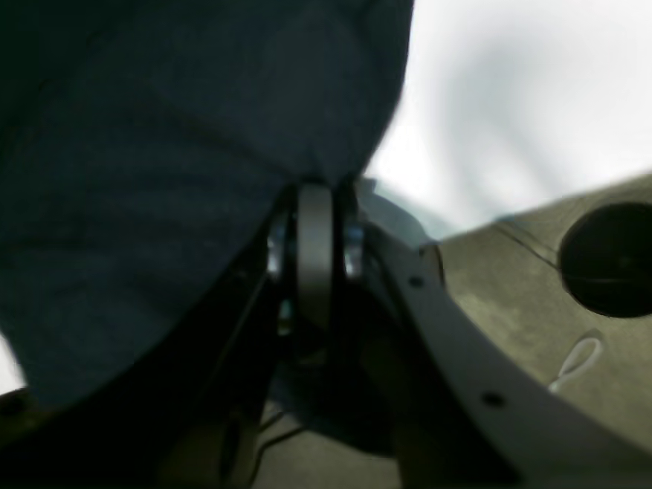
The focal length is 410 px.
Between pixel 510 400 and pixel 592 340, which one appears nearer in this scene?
pixel 510 400

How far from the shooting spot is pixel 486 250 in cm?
81.9

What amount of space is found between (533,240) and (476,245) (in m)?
0.104

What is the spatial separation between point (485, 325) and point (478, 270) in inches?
4.95

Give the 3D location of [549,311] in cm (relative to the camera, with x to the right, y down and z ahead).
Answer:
(44.9, 13.4, 81.6)

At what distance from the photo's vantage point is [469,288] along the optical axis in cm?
85.3

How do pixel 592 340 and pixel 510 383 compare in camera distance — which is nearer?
pixel 510 383

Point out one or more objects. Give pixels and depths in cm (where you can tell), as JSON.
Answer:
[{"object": "fabric", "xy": [145, 170]}, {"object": "black disc", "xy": [628, 258], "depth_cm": 72.9}]

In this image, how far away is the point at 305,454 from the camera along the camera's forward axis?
113.5 cm

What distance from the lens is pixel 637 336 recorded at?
77.8 cm

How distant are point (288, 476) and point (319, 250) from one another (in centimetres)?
128.8

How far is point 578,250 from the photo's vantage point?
2.468 ft

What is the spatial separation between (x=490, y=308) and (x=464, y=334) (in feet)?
2.810

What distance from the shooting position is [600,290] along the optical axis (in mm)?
758

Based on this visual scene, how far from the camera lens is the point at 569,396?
0.853 meters

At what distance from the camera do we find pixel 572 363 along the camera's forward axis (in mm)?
831

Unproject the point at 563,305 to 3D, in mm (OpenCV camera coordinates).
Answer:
(470, 120, 804)
